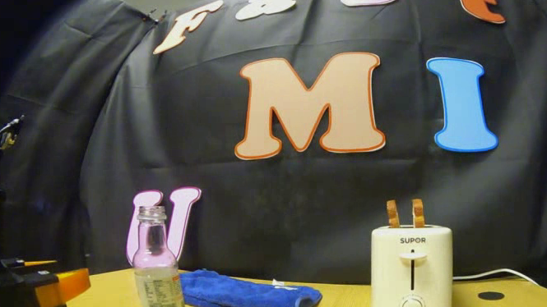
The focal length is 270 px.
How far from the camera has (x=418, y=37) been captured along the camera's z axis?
628 mm

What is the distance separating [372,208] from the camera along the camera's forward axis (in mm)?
583

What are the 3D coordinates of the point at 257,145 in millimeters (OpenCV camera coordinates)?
(-43, -24, 686)

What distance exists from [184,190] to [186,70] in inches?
19.41

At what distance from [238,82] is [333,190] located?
1.552 ft

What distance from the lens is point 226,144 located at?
770 mm

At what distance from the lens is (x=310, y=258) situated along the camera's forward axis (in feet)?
2.040

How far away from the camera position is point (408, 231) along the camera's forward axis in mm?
313

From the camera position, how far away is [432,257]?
0.929 ft

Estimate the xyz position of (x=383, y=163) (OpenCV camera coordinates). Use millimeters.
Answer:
(260, 23, 587)

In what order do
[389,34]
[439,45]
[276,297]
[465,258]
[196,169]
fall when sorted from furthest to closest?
1. [196,169]
2. [389,34]
3. [439,45]
4. [465,258]
5. [276,297]

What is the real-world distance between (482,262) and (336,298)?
378 millimetres

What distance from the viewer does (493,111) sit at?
1.647ft

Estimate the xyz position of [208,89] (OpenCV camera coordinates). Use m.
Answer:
(-0.227, -0.246, 0.845)

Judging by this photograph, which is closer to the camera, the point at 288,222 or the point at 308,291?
the point at 308,291

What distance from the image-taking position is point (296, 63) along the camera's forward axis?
2.393 feet

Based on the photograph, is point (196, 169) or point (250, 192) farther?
point (196, 169)

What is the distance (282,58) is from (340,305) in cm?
73.2

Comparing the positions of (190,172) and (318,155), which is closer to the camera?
(318,155)

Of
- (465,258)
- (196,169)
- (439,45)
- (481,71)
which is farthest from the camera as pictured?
(196,169)

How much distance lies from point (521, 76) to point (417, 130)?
0.401 m

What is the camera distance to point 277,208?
0.677 metres

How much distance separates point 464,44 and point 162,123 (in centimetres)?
101.3
